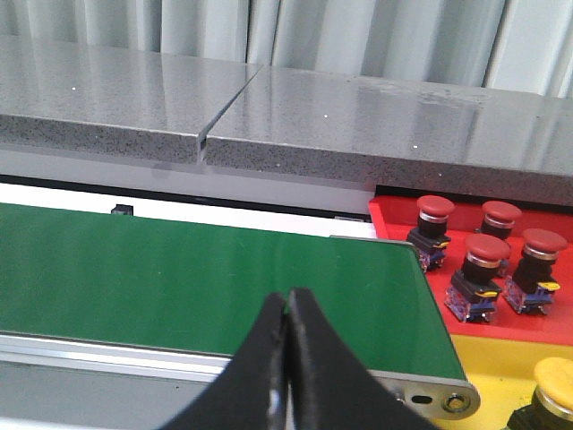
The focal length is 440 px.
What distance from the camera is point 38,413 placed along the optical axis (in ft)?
0.913

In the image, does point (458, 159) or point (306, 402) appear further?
point (458, 159)

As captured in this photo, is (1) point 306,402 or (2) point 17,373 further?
(2) point 17,373

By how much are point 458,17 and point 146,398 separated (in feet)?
3.631

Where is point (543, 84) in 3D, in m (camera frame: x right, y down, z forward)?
(0.624, -0.288, 1.067)

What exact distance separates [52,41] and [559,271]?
1120 millimetres

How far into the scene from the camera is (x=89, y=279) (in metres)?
0.303

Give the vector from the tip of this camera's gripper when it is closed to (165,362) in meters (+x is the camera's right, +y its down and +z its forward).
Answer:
(-0.071, 0.058, 0.138)

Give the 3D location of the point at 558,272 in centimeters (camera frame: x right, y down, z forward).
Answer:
(30.6, 7.6, 49.7)

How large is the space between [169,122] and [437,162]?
33.4 centimetres

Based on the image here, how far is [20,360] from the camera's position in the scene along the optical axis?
25.8 cm

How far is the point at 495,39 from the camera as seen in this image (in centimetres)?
107.1

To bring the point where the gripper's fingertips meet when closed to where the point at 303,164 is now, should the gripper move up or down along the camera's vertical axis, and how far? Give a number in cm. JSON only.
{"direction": "up", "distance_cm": 8.1}

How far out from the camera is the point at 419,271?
1.159 feet

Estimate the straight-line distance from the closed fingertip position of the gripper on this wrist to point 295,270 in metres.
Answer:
0.222

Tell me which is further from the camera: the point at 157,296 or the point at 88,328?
the point at 157,296

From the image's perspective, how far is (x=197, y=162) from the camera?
0.540m

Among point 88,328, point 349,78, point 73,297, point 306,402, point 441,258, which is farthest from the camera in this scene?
point 349,78

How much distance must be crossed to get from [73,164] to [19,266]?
0.899ft

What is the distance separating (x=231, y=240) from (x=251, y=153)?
190mm

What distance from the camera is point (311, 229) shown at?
21.29 inches

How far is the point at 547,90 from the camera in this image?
1.073 meters

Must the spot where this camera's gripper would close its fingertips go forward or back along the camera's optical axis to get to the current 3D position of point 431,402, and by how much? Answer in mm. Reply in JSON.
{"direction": "forward", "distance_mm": 138}

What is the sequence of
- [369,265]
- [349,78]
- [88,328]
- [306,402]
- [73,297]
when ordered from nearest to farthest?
[306,402]
[88,328]
[73,297]
[369,265]
[349,78]

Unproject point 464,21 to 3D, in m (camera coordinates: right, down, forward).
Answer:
(0.434, -0.442, 1.071)

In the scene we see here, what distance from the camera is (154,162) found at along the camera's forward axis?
0.549 metres

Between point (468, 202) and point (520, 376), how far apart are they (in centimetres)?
25.0
